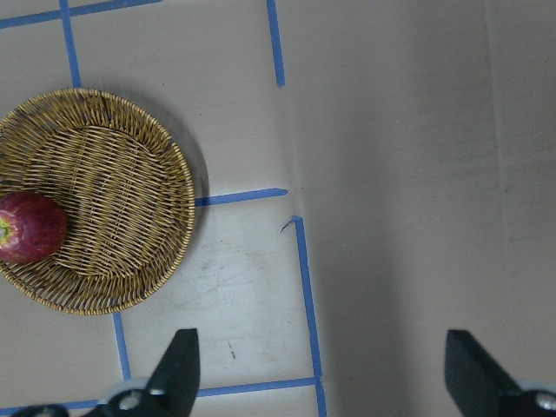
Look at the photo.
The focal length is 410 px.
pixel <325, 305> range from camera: 49cm.
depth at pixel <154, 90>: 46cm.
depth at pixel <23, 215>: 42cm.
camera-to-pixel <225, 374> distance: 50cm.
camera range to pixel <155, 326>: 49cm.
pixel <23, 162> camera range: 46cm.
